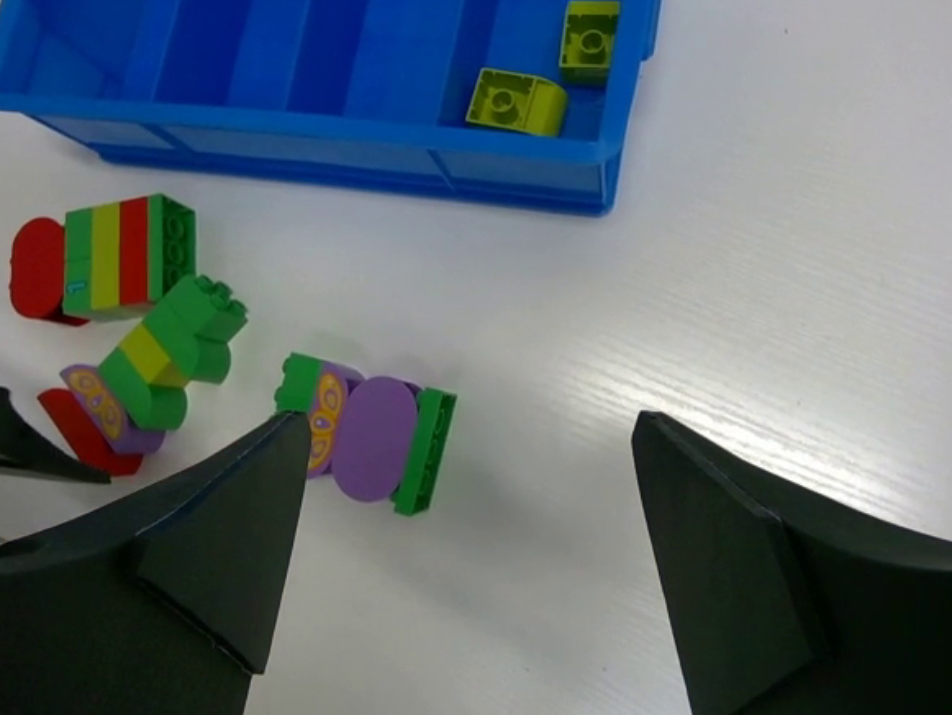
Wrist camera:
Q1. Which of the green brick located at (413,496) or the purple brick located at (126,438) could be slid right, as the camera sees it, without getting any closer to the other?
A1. the green brick

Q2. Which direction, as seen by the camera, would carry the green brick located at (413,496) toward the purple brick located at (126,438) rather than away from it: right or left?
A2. left

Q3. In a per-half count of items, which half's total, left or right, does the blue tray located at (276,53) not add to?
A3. right

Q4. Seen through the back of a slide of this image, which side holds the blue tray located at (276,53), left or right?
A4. right

